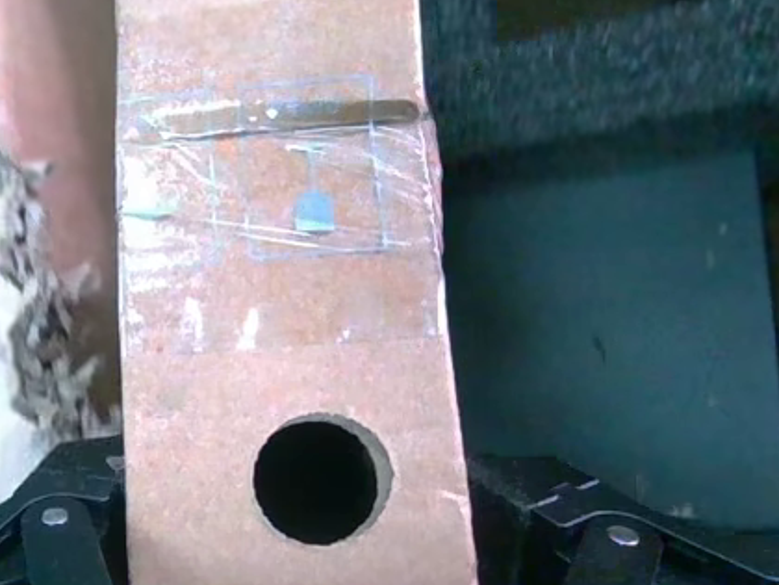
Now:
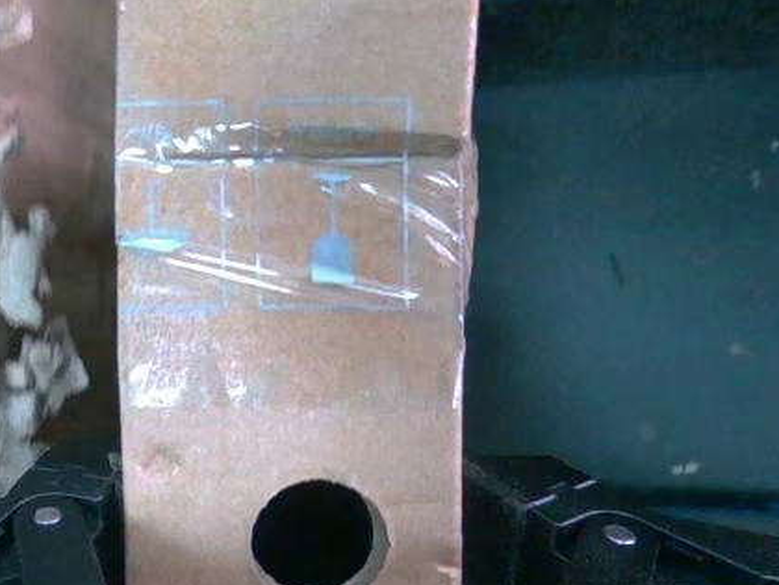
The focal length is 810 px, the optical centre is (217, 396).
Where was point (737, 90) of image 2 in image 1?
[682, 190]
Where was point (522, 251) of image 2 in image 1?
[514, 340]
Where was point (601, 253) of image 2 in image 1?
[583, 336]
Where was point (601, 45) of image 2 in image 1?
[558, 169]
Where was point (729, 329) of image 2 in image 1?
[704, 393]
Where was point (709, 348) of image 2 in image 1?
[688, 410]
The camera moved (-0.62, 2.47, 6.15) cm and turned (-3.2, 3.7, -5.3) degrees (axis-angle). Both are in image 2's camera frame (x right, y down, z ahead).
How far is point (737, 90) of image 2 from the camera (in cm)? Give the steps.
In image 1: (682, 190)
Lens distortion: small
Corrected for the turn = (682, 190) rotated by (3.2, -3.7, 5.3) degrees = (639, 190)
Disparity in y = 190 - 90 = 100 px
Pixels from centre = 190 - 396 = -206 px
Depth = (focal length × move down - pixels from centre × move ahead) / disparity = (810 × 2.47 - (-206) × 6.15) / 100 = (2000.7 - (-1266.9)) / 100 = 3267.6 / 100 = 32.7 cm
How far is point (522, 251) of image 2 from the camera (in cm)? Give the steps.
In image 1: (514, 340)
Lens distortion: small
Corrected for the turn = (514, 340) rotated by (3.2, -3.7, 5.3) degrees = (463, 321)
Disparity in y = 321 - 251 = 70 px
Pixels from centre = 321 - 396 = -75 px
Depth = (focal length × move down - pixels from centre × move ahead) / disparity = (810 × 2.47 - (-75) × 6.15) / 70 = (2000.7 - (-461.25)) / 70 = 2461.95 / 70 = 35.2 cm
